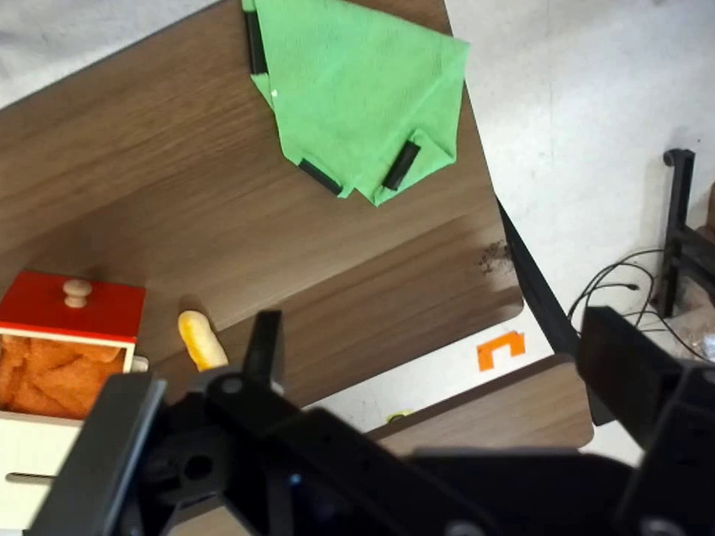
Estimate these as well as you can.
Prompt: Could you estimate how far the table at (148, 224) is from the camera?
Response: About 50.8 centimeters

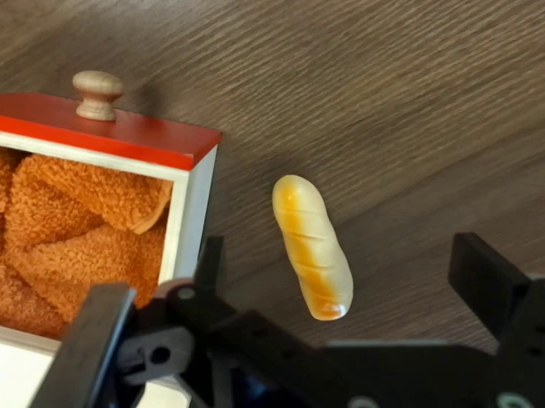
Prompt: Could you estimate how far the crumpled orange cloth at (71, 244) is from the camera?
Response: About 19.7 centimeters

